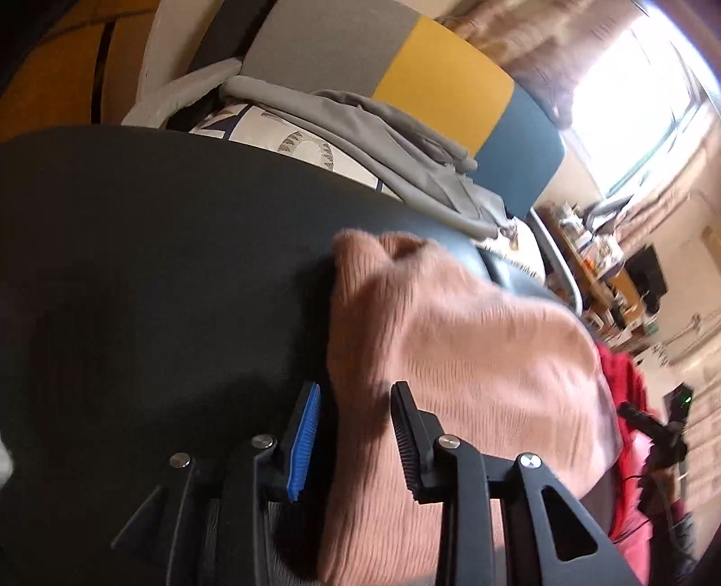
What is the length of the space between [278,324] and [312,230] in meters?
0.092

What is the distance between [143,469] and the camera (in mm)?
86

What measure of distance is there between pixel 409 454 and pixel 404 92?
2.687 ft

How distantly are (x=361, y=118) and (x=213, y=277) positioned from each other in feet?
1.791

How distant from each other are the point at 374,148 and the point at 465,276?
0.442 m

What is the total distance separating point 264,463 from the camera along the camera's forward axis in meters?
0.069

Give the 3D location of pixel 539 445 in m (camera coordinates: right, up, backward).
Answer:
(0.149, -0.109, -0.167)

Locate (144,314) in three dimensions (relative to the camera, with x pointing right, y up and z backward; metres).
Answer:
(-0.119, -0.002, -0.122)

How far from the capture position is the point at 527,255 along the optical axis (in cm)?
76.5

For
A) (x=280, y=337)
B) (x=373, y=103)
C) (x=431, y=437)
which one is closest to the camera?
(x=431, y=437)

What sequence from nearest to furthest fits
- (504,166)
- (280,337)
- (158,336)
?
(158,336) → (280,337) → (504,166)

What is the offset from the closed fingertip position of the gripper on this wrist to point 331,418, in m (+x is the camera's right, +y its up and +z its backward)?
(-0.013, -0.024, -0.012)

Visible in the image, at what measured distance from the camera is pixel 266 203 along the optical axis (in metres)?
0.207

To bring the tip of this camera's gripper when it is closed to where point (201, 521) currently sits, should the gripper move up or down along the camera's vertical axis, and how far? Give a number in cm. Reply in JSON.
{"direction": "down", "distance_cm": 2.2}

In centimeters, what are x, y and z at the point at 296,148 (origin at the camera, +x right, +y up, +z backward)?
(-11.1, 30.4, -44.2)

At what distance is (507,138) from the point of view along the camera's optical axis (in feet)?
2.221

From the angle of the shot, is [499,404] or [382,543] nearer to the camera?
[382,543]

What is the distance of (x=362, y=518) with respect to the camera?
0.302 ft

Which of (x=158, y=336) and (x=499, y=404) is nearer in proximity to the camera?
(x=158, y=336)

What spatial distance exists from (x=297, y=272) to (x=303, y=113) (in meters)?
0.475

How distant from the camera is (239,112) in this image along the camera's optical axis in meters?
0.401

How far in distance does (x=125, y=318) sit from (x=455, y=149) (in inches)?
30.46

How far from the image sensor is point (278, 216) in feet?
0.675

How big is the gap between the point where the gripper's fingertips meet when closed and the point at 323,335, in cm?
5.2

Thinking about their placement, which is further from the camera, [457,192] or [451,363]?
[457,192]

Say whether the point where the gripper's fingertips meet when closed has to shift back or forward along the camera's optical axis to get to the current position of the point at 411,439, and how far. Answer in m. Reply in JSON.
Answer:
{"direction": "back", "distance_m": 0.049}
